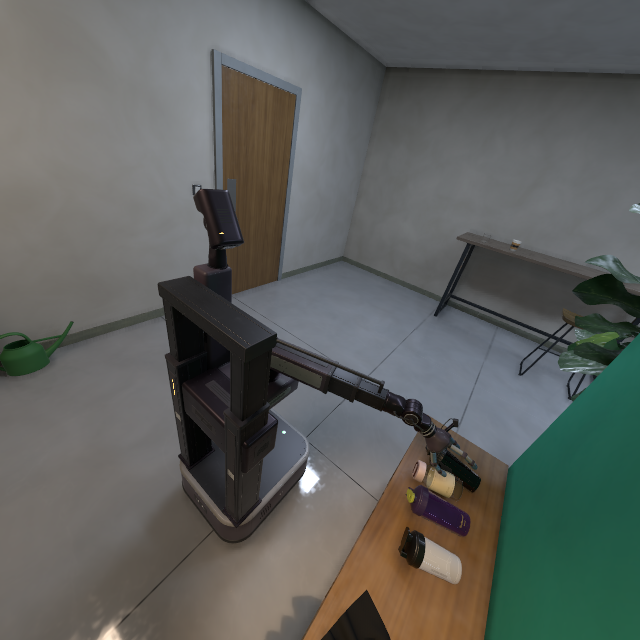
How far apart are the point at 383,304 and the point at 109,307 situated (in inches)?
118.89

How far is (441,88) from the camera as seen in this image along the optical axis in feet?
10.918

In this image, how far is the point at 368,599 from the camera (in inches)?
28.78

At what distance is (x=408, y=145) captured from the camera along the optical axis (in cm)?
374.5

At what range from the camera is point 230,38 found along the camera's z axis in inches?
81.92

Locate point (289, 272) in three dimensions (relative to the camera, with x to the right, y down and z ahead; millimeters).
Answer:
(-440, -686, 3926)

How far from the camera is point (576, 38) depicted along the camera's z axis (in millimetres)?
2119

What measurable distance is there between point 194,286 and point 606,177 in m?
4.045

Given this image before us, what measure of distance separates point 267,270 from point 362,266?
1.921m

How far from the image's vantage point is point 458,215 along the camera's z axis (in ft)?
12.000

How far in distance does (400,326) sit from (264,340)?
2841mm

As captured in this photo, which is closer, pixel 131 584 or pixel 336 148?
pixel 131 584

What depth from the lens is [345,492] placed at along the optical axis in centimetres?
156.9

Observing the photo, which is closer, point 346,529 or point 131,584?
point 131,584

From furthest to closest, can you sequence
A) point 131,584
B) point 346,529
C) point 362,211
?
point 362,211 > point 346,529 > point 131,584

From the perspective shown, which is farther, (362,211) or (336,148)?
(362,211)

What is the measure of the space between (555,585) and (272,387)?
91.3 centimetres

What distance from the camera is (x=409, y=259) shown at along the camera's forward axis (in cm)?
425.1

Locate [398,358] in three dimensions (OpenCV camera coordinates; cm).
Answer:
(79.5, 39.0, 275.5)

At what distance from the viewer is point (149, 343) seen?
2310 mm

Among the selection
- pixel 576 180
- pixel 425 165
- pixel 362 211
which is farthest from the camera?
pixel 362 211

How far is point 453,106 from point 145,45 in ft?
10.749

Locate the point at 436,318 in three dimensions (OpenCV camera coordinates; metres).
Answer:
(1.574, -0.020, 3.672)
